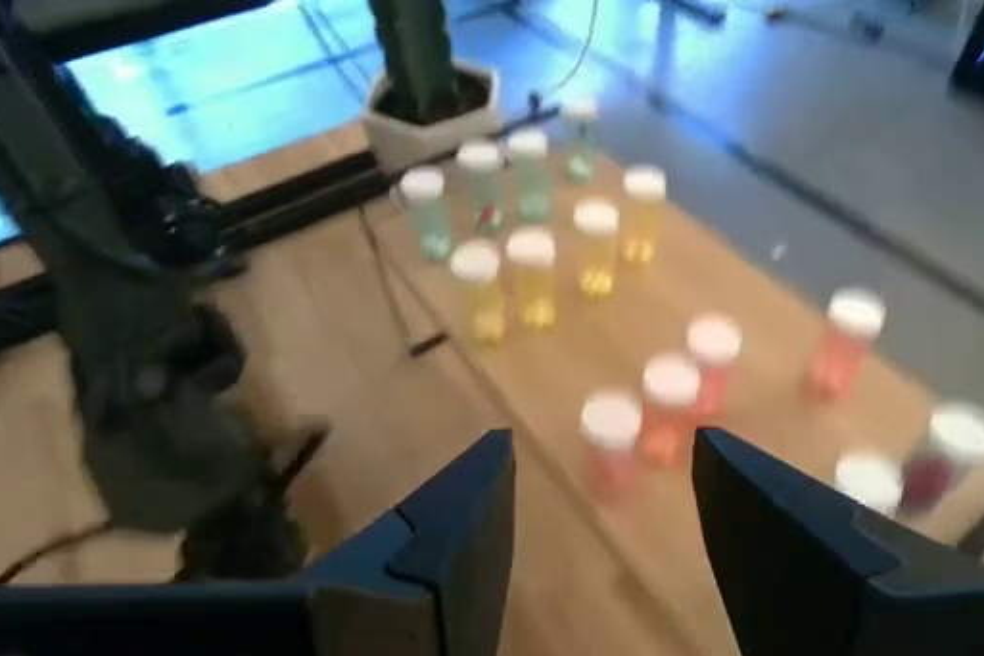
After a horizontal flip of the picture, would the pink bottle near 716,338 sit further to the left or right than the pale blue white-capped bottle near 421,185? left
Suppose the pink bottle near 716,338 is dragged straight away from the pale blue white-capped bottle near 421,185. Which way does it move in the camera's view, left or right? right
